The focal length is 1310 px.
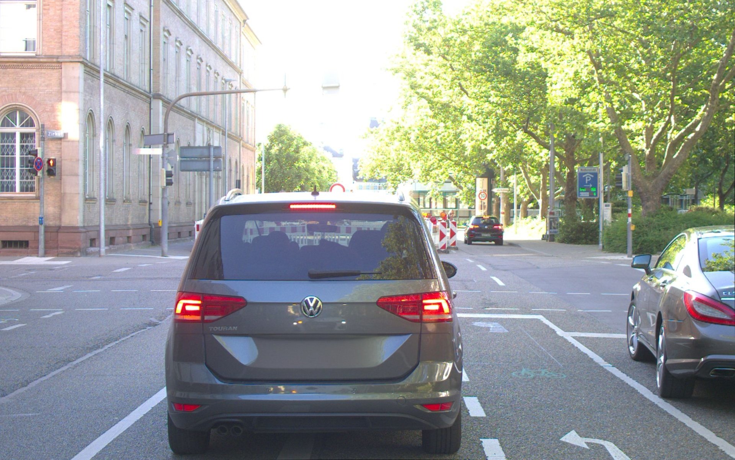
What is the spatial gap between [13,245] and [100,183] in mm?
3755

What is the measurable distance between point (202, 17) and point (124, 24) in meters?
16.2

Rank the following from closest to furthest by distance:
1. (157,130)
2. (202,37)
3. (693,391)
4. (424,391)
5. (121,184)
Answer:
(424,391) → (693,391) → (121,184) → (157,130) → (202,37)

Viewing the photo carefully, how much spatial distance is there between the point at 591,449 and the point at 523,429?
77cm

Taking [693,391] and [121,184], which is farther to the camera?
[121,184]

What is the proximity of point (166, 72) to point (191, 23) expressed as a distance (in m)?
5.99

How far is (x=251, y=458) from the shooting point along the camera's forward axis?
7.92 metres

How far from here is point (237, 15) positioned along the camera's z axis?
74.5m

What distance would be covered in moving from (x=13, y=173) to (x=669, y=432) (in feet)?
111

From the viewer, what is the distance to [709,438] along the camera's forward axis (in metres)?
8.91

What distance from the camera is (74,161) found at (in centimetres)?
3989

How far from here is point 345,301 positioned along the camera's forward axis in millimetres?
7295

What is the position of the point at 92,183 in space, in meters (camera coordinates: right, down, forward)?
(-8.29, -1.27, 39.93)

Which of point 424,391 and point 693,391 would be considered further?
point 693,391

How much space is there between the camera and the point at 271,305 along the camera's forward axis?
7.28 meters

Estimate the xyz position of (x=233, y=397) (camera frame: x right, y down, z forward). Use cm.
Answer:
(-73, 95, 726)

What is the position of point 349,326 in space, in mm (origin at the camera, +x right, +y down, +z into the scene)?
(-88, 560, 7286)

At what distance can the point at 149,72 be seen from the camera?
4940 cm

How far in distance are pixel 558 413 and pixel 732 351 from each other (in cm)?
138

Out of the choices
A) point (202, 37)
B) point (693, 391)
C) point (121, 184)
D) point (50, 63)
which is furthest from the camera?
point (202, 37)

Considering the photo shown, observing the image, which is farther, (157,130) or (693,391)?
(157,130)

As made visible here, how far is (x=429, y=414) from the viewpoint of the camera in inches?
289

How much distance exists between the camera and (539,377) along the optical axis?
470 inches
